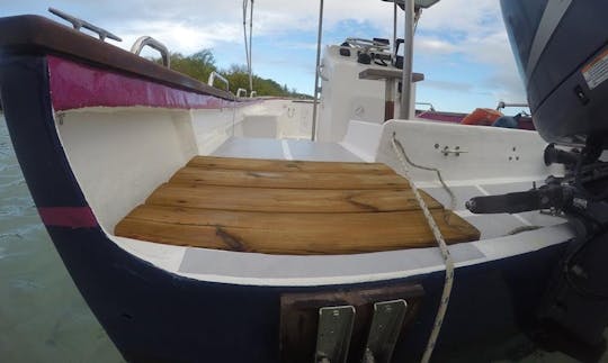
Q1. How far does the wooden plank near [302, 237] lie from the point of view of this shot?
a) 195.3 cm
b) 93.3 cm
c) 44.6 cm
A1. b

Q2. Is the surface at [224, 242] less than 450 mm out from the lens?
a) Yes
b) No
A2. b

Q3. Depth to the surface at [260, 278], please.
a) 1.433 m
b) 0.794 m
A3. b

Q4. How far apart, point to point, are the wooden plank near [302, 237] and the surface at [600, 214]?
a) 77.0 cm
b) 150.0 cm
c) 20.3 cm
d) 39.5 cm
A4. a

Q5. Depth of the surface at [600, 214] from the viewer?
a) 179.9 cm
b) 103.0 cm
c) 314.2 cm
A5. b

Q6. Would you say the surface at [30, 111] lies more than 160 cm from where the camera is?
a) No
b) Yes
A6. a

